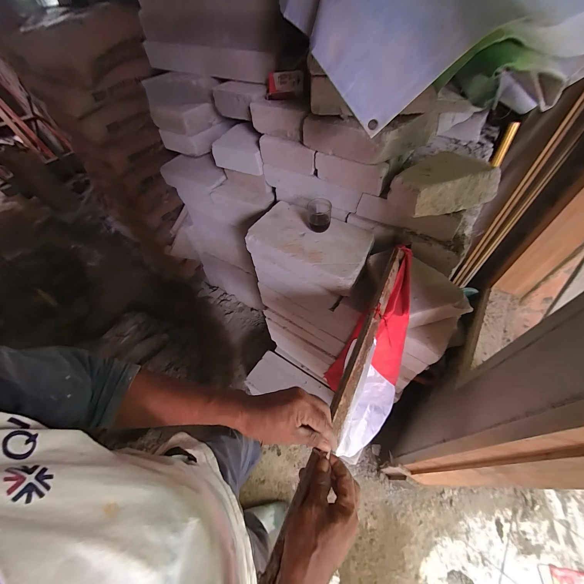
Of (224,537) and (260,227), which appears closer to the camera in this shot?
(224,537)

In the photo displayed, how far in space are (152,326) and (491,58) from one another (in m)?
1.78

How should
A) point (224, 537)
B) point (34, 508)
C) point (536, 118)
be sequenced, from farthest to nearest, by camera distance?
point (536, 118) > point (224, 537) > point (34, 508)

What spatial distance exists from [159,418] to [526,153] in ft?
3.58

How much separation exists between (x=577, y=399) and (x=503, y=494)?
1.15 metres

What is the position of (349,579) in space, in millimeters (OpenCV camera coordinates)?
(216, 1080, 940)

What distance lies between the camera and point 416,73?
36.0 centimetres

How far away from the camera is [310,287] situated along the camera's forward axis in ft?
2.37

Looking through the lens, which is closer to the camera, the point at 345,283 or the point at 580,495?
the point at 345,283

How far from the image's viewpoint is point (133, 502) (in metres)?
0.25

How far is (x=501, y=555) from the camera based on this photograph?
97.1cm

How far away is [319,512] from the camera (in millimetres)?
293

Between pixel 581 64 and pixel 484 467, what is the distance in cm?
85.6

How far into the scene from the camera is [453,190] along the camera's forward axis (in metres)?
0.54

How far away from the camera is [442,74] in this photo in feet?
1.18

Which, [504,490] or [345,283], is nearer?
[345,283]

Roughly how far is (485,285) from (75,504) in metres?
1.15

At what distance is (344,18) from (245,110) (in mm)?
459

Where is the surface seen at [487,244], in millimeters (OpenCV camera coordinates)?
(679, -167, 873)

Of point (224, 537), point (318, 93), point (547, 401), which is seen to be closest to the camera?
point (224, 537)

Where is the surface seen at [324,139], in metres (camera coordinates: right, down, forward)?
(0.079, -0.373, 0.612)

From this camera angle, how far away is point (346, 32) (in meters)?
0.38

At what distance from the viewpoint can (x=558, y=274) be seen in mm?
983
